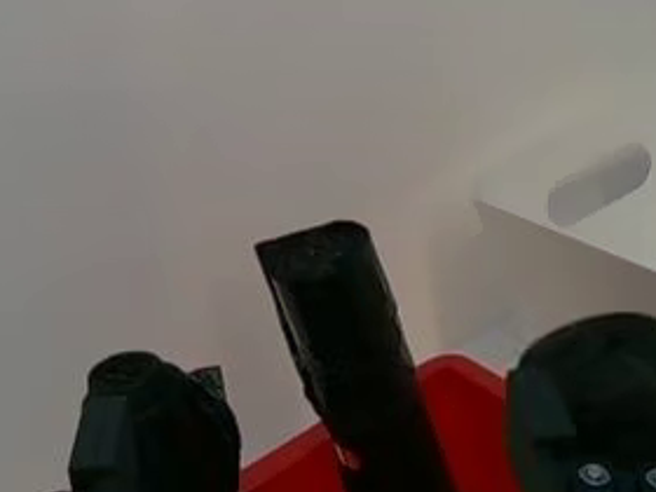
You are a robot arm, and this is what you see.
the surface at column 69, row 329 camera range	45.6 cm
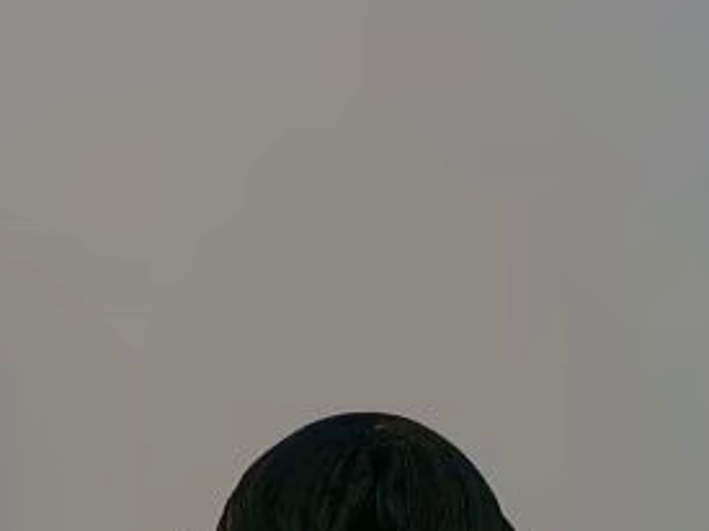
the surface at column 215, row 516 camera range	39.4 cm
